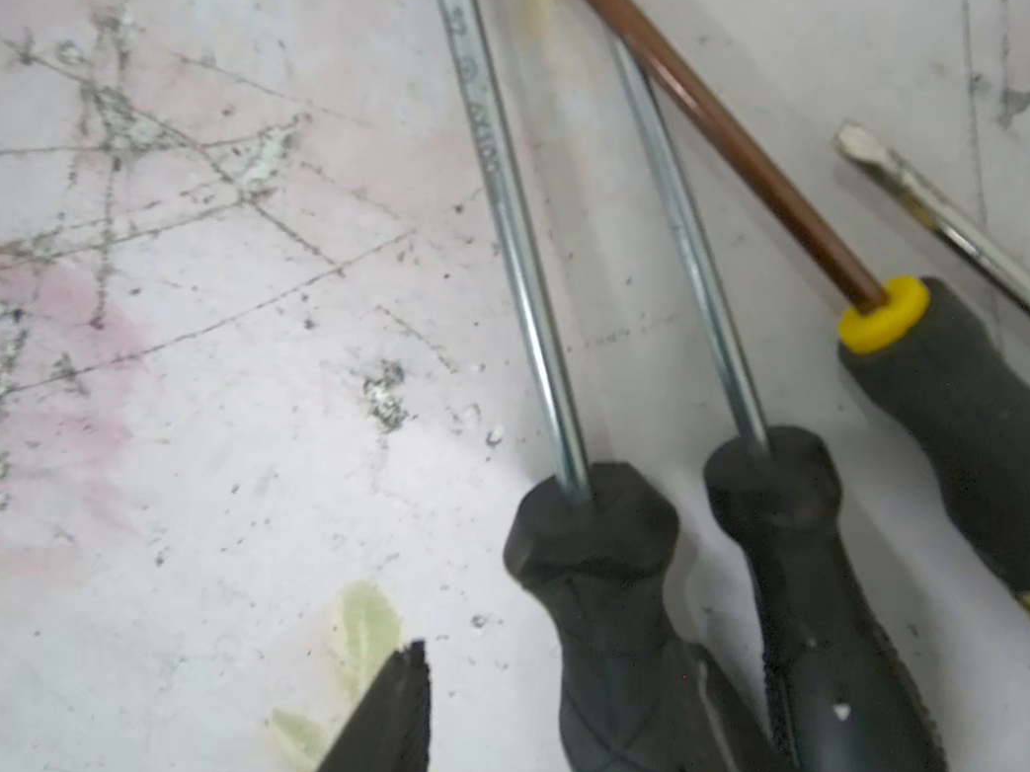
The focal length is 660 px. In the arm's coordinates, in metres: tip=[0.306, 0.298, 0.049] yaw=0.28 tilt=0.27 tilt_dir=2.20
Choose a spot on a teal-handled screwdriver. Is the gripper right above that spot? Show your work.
Teal-handled screwdriver: at (590, 536)
Spot straight below the gripper: (551, 627)
Offset right in the image ≈ 0.007 m
Offset up in the image ≈ 0.016 m
Image right, in the arm's axes = (cos(yaw), sin(yaw)) = (cos(0.28), sin(0.28)) = (0.961, 0.276)
Image up, in the arm's axes = (-sin(yaw), cos(yaw)) = (-0.276, 0.961)
Move = offset right × image right + offset up × image up = 0.007 × (0.961, 0.276) + 0.016 × (-0.276, 0.961) = (0.002, 0.017) m
Target = tip + move = (0.306, 0.298) + (0.002, 0.017) = (0.308, 0.315) m
Length of the move = √(0.002² + 0.017²) = 0.017 m
Lined up (within 0.02 m)? 0.017 < 0.02, so yes
